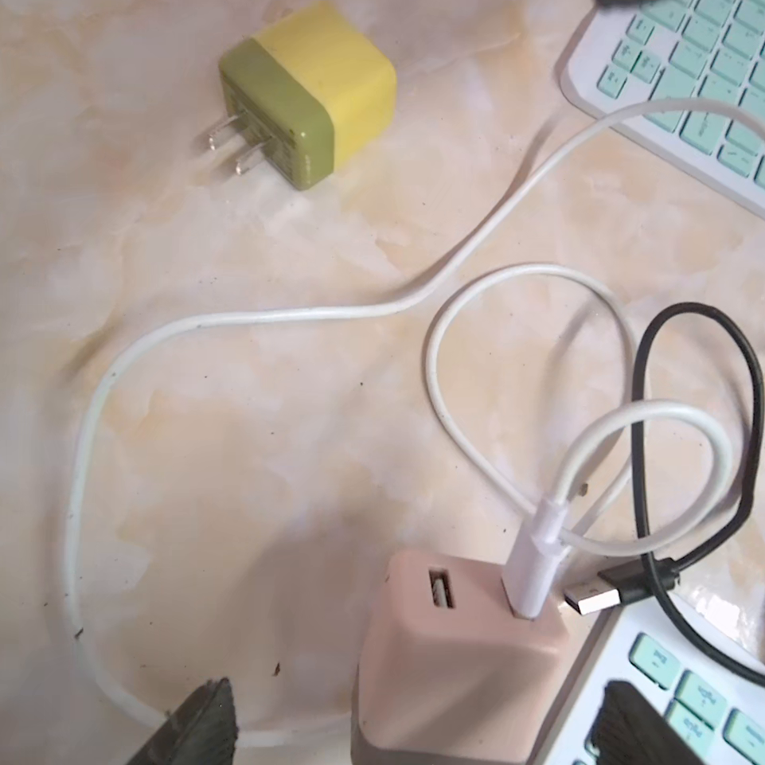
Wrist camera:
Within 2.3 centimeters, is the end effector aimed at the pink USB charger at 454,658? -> Yep
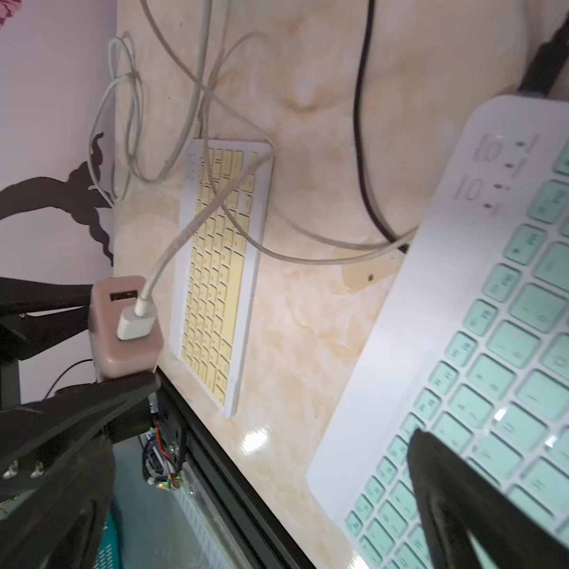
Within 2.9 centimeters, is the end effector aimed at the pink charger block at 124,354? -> Nope
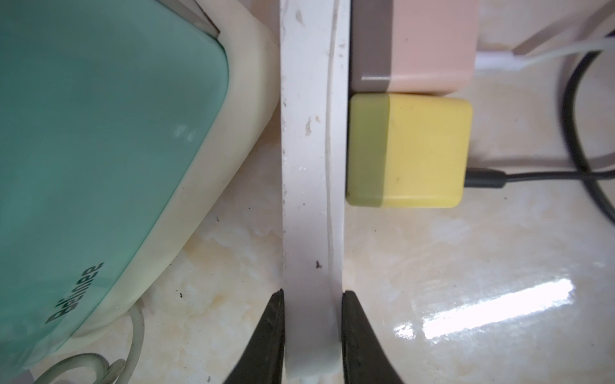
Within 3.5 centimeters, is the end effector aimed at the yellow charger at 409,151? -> Nope
